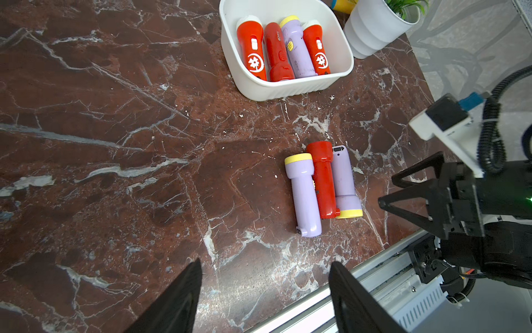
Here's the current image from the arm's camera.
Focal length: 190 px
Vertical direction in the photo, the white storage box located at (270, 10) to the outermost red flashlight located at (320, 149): down.
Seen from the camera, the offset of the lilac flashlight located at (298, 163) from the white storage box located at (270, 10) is 0.04 meters right, 0.27 meters down and 0.06 meters back.
